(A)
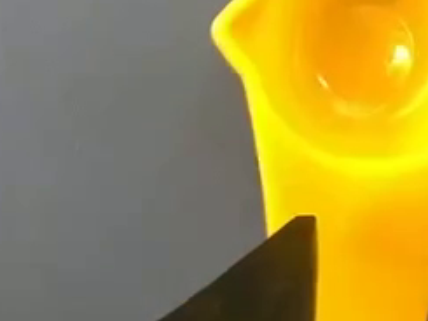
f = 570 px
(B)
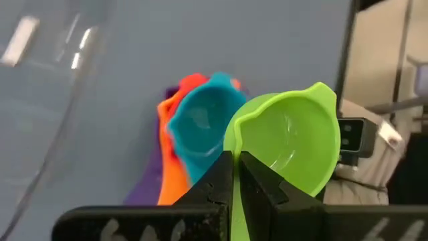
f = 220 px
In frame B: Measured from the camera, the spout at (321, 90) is 123 millimetres away.
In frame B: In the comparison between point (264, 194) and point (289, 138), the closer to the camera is point (264, 194).
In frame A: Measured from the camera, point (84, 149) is 163 millimetres away.
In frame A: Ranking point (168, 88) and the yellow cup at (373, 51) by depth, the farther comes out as point (168, 88).
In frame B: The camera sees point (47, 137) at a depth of 181 millimetres.
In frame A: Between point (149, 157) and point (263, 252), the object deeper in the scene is point (149, 157).
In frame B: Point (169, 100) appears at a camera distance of 170 millimetres.
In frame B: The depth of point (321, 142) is 135 millimetres.
